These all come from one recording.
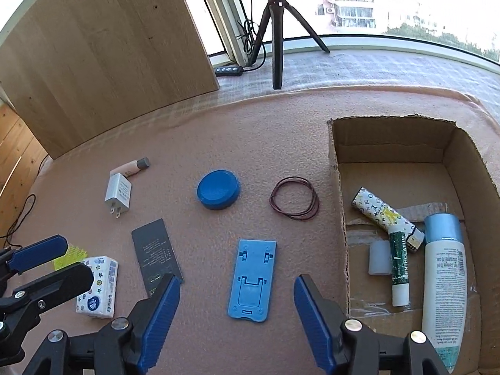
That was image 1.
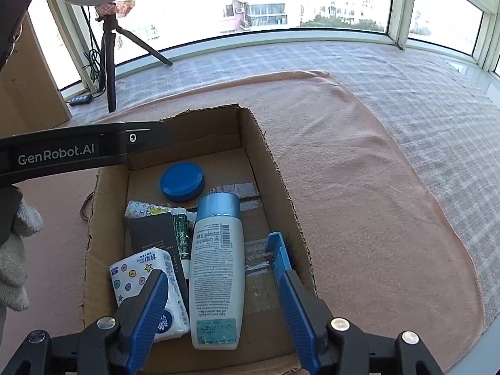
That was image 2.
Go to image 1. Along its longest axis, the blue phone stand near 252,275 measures 3.0 inches.
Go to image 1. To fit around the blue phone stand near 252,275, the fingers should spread 1.5 inches.
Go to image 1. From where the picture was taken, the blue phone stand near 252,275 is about 8.3 inches away.
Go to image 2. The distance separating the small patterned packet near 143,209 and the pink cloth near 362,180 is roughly 10.0 inches.
